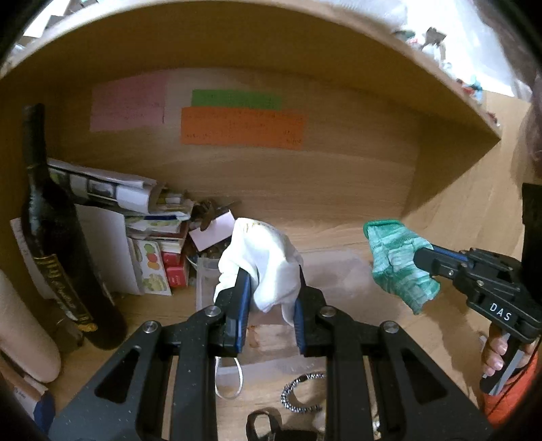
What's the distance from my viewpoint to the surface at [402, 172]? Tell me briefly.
The camera is 42 centimeters from the surface at [402, 172].

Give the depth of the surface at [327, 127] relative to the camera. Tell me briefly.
Roughly 33 centimeters from the viewpoint.

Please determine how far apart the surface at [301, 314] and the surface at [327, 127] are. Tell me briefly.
Best guess: 34 centimeters.

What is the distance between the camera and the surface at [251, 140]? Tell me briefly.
The camera is 32 centimeters from the surface at [251, 140].

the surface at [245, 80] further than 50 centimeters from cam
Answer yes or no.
No

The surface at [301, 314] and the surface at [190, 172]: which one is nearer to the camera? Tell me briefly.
Should be the surface at [301, 314].

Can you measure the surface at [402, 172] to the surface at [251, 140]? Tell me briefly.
I get 36 centimeters.

